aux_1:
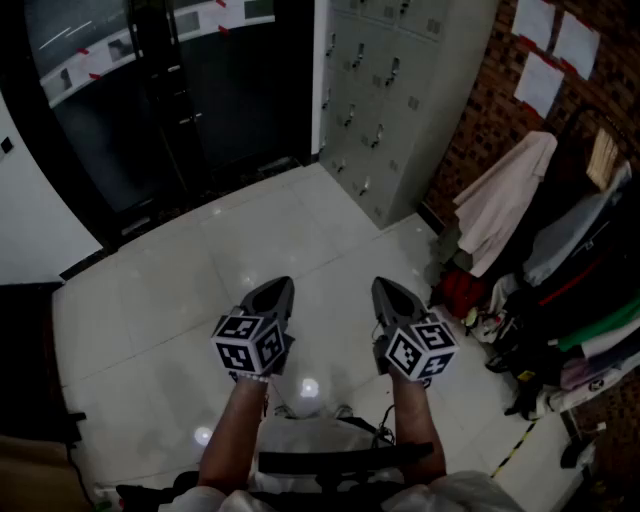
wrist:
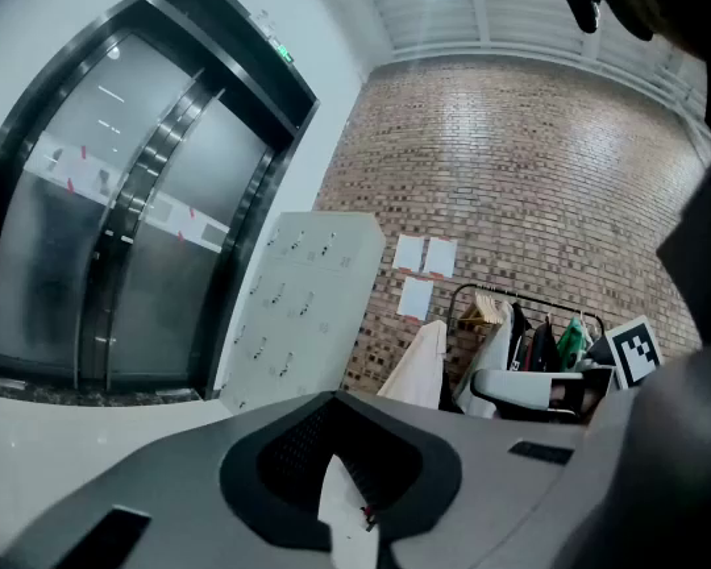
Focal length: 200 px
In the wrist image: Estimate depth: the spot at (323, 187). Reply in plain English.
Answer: The spot at (323, 187) has a depth from the camera of 2.24m.
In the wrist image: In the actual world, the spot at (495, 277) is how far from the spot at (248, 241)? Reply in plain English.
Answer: The 3D distance between the spot at (495, 277) and the spot at (248, 241) comes to 2.01m.
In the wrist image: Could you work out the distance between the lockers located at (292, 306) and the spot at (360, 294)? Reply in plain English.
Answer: The segment joining the lockers located at (292, 306) and the spot at (360, 294) has a length of 0.51m.
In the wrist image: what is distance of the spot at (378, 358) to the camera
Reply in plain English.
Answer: The spot at (378, 358) appears at a camera distance of 1.50m.
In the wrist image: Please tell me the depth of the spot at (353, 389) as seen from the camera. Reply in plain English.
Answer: Seen from the camera, the spot at (353, 389) lies at a depth of 1.51m.
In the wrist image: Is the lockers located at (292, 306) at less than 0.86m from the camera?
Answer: no
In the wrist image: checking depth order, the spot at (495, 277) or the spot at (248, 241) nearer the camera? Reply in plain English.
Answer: Of the two, the spot at (495, 277) and the spot at (248, 241), the one nearest the camera is the spot at (495, 277).
